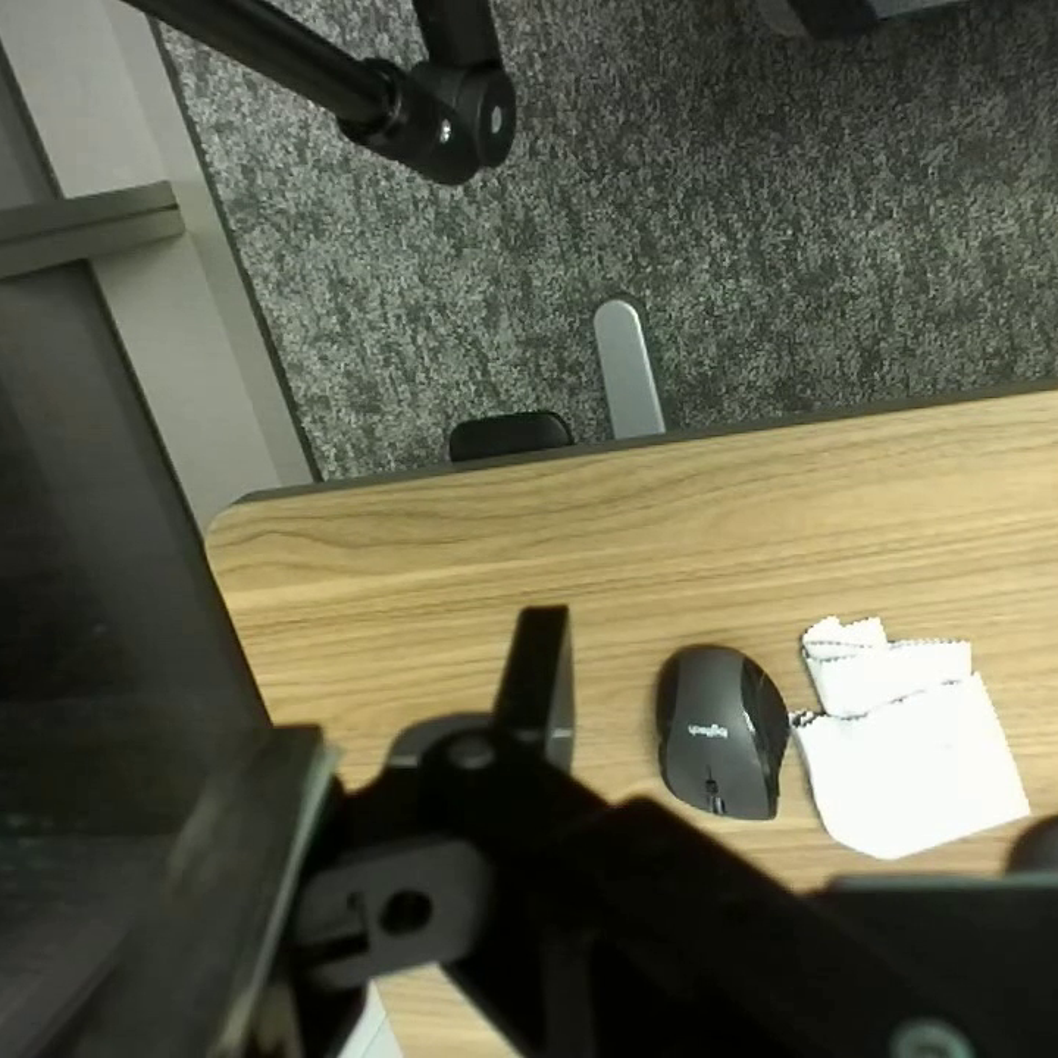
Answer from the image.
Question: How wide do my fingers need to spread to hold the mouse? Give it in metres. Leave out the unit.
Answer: 0.071

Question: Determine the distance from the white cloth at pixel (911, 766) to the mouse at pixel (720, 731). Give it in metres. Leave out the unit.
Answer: 0.104

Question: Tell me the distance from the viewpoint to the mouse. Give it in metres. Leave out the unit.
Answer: 0.551

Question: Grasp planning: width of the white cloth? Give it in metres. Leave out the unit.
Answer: 0.102

